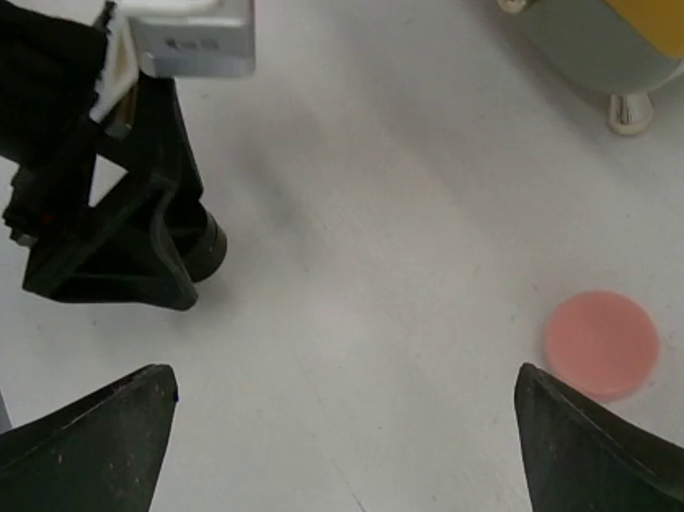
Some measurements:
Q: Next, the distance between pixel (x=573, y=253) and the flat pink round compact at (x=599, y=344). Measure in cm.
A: Roughly 6.2 cm.
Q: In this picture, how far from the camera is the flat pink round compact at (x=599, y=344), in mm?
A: Roughly 310 mm.
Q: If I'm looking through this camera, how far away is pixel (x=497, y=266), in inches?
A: Roughly 14.1 in.
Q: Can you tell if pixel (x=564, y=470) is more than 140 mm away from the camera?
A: No.
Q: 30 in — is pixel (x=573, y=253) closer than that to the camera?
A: Yes.
